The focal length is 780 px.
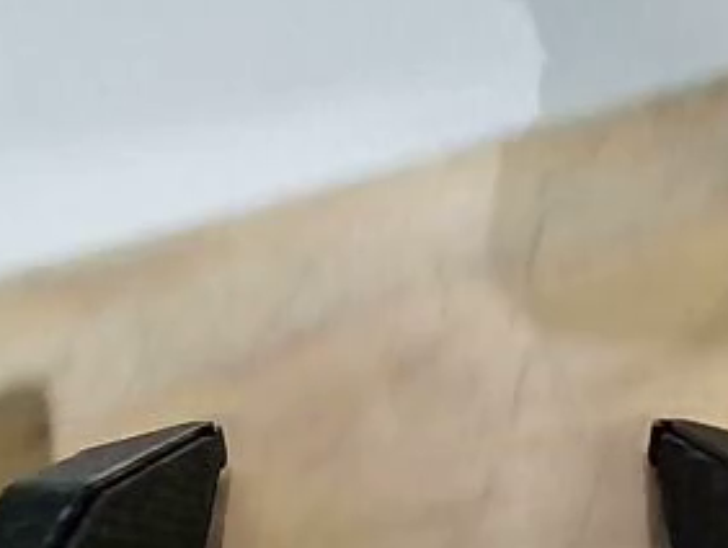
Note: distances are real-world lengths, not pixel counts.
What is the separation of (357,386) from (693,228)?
0.178 feet

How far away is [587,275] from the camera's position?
112 millimetres

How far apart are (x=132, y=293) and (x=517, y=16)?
0.297 feet

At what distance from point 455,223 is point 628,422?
39mm

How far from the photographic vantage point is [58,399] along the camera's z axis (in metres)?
0.112

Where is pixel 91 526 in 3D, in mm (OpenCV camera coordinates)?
(-24, 22, 69)

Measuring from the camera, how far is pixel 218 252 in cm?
12.1

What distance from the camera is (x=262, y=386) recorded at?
10.9 centimetres

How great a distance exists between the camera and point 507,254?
0.115m

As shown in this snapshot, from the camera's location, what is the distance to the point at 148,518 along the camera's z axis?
79 mm

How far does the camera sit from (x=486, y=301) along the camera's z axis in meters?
0.112

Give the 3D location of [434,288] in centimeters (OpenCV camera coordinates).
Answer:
(1.0, 0.2, 11.4)

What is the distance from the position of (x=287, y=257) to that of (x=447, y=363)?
2.9cm

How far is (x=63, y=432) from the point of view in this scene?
4.30 inches

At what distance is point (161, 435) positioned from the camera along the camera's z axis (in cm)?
8.9

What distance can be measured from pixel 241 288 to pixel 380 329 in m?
0.022

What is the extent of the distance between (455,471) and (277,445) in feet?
0.080

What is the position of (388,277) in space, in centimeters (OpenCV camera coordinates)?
(0.4, 0.1, 11.5)
